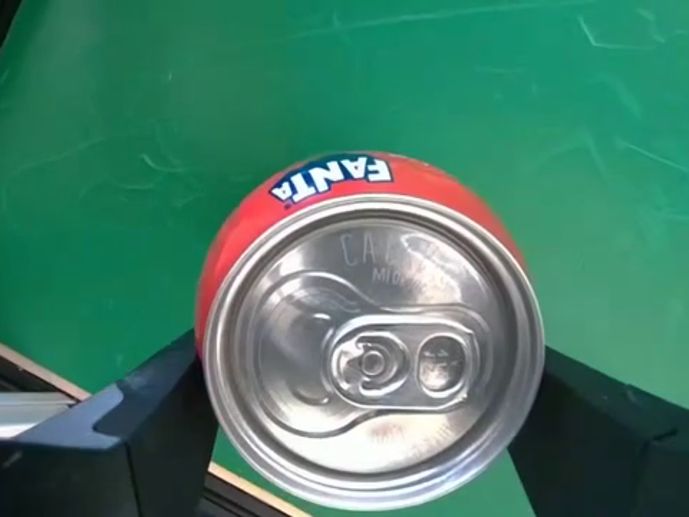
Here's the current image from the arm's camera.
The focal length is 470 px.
<question>Nearer to camera: the point at x=462, y=438, or the point at x=236, y=155?</question>
<answer>the point at x=462, y=438</answer>
<question>how far away is the point at x=620, y=50 from the point at x=462, y=438</question>
<answer>17cm</answer>
<question>Distance between the point at x=609, y=293 and the point at x=401, y=243 please</question>
<answer>17cm</answer>
